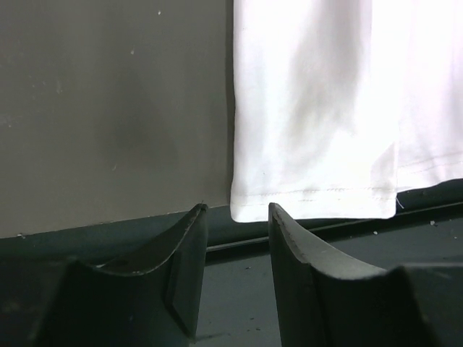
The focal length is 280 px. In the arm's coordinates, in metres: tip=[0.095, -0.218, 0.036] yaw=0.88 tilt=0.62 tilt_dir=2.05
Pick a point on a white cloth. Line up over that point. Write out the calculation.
White cloth: pixel (349, 84)
Spot straight below the gripper: (225, 191)
Gap right in the image ≈ 0.069 m
Gap up in the image ≈ 0.062 m
Image right, in the arm's axes = (cos(yaw), sin(yaw)) = (cos(0.88), sin(0.88)) = (0.637, 0.771)
Image up, in the arm's axes = (-sin(yaw), cos(yaw)) = (-0.771, 0.637)
Move = gap right × image right + gap up × image up = 0.069 × (0.637, 0.771) + 0.062 × (-0.771, 0.637) = (-0.004, 0.093) m
Target = tip + move = (0.095, -0.218) + (-0.004, 0.093) = (0.091, -0.125) m
Distance to move = √((-0.004)² + 0.093²) = 0.093 m
Lined up already (within 0.02 m)? 0.093 ≥ 0.02, so no
